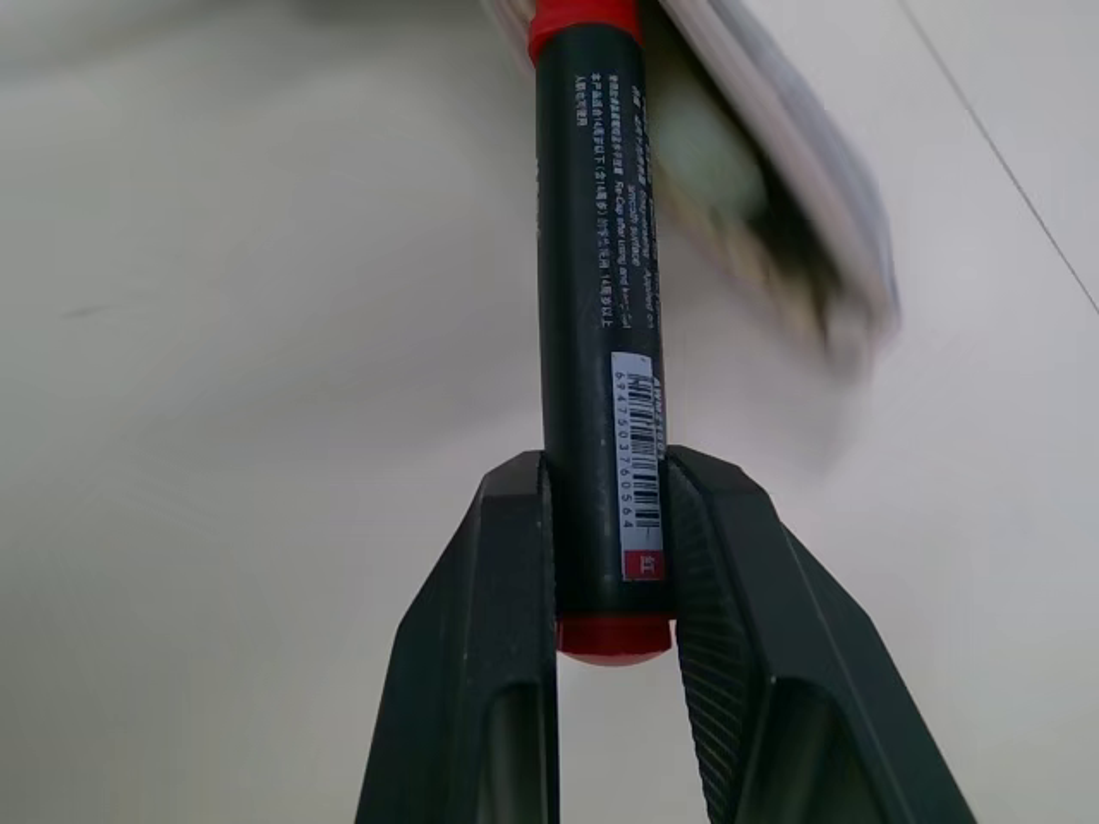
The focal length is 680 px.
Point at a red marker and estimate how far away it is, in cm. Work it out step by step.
Pixel: (588, 363)
Edge pixels: (540, 332), (660, 327)
Apparent size = √((660 - 540)² + (332 - 327)²) = 120 px
Physical size ≈ 1.7 cm
Depth = focal length × physical size / apparent size = 680 × 1.7 / 120 = 9.6 cm
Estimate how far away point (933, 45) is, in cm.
24.6
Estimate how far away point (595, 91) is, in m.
0.098
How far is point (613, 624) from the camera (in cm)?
8.2
